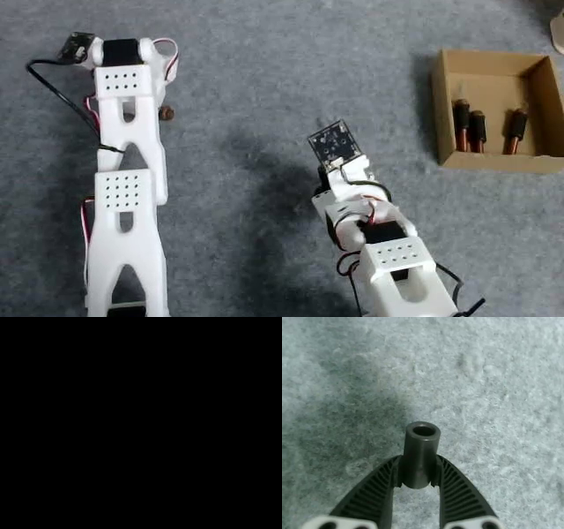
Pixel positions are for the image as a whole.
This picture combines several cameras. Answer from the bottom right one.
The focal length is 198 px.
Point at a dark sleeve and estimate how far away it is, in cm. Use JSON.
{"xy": [422, 450], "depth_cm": 10.7}
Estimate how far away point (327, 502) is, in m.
0.133
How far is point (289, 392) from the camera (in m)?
0.146
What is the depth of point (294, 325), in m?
0.159
